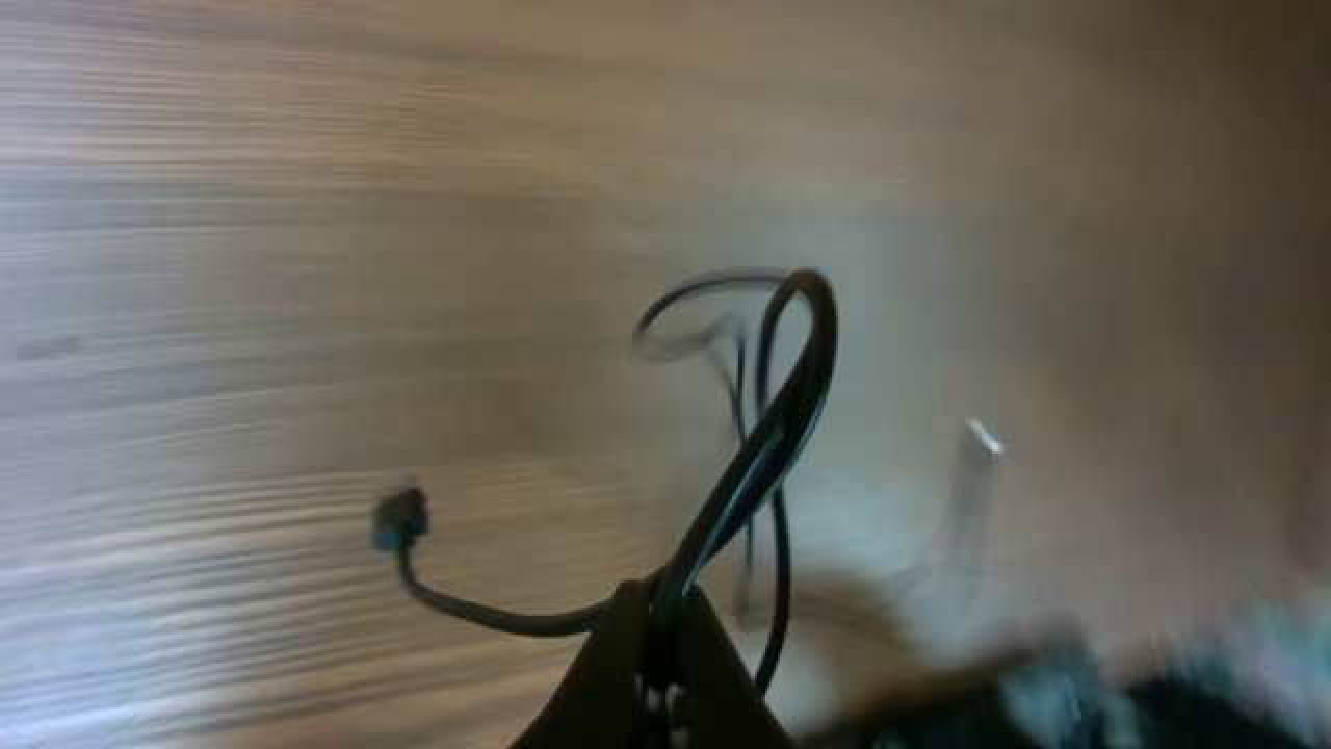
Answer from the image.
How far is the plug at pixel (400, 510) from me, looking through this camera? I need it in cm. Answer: Roughly 30.6 cm from the viewpoint.
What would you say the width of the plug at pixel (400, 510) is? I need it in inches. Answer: About 0.9 in.
